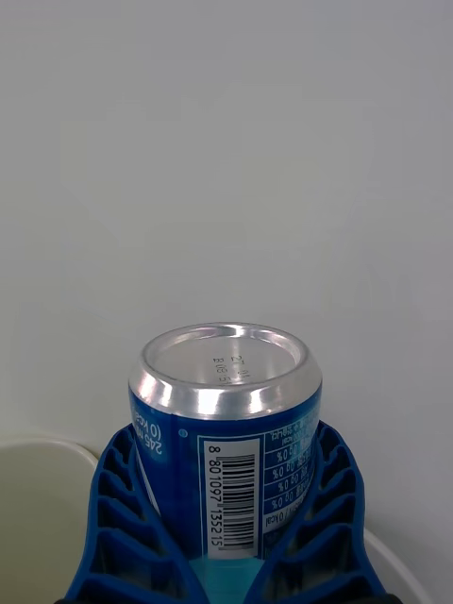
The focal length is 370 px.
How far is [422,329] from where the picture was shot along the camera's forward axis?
0.202 meters

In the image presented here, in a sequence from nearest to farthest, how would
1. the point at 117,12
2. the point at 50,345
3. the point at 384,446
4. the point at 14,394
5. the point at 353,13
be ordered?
the point at 353,13 < the point at 117,12 < the point at 384,446 < the point at 50,345 < the point at 14,394

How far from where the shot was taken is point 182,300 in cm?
24.5

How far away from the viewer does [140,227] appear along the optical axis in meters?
0.239

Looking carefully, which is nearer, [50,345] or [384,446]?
[384,446]

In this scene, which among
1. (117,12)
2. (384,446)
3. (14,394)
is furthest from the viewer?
(14,394)

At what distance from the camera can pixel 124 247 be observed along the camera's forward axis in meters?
0.247

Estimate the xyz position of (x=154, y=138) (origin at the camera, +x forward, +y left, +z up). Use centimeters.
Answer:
(21.8, 4.0, 9.8)

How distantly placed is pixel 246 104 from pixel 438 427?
0.212 m

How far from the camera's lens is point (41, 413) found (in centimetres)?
33.1

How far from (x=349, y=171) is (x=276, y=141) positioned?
0.042 meters

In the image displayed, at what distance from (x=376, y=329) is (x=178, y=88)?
0.572 ft

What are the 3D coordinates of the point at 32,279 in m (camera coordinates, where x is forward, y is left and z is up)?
(0.277, 0.143, 0.019)

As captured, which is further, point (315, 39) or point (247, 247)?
point (247, 247)

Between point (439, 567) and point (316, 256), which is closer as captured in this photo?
point (316, 256)

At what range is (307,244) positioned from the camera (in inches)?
8.23

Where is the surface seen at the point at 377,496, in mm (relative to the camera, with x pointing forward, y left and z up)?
(243, -102, -127)

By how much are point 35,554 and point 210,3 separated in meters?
0.449

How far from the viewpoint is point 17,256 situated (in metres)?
0.273

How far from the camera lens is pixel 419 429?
0.717 ft

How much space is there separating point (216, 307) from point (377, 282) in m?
0.097

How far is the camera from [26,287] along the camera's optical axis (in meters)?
0.280

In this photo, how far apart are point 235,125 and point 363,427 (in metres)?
0.194
